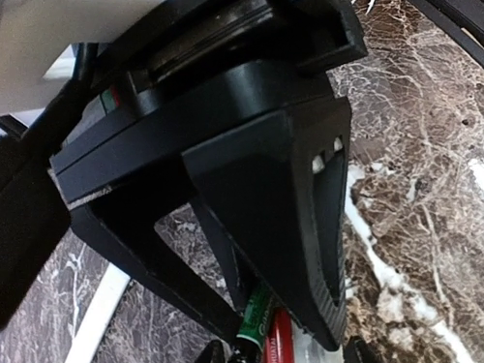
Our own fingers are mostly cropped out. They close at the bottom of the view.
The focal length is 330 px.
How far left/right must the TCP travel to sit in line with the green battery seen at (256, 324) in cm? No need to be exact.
left by 1 cm
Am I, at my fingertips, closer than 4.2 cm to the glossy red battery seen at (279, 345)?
yes
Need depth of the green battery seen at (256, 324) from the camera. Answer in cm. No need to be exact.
10 cm
